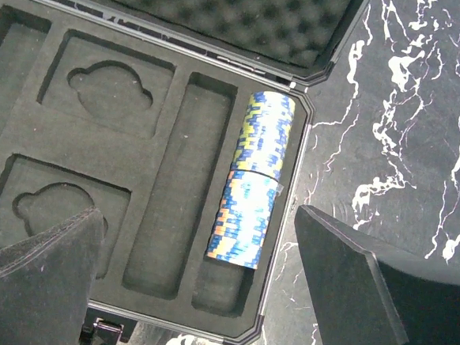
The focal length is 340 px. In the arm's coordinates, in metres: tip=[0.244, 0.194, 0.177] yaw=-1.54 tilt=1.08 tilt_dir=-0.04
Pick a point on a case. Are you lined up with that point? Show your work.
Case: at (62, 85)
Going straight down, the gripper lands at: (179, 223)
Gap right in the picture ≈ -0.094 m
Gap up in the picture ≈ 0.108 m
Picture right, in the arm's axes = (cos(yaw), sin(yaw)) = (cos(-1.54), sin(-1.54)) = (0.031, -1.000)
Picture up, in the arm's axes = (-sin(yaw), cos(yaw)) = (1.000, 0.031)
Move = gap right × picture right + gap up × picture up = -0.094 × (0.031, -1.000) + 0.108 × (1.000, 0.031) = (0.105, 0.097) m
Target = tip + move = (0.244, 0.194) + (0.105, 0.097) = (0.349, 0.291) m
Distance to move = √(0.105² + 0.097²) = 0.143 m
Lined up (within 0.02 m)? 0.143 ≥ 0.02, so no
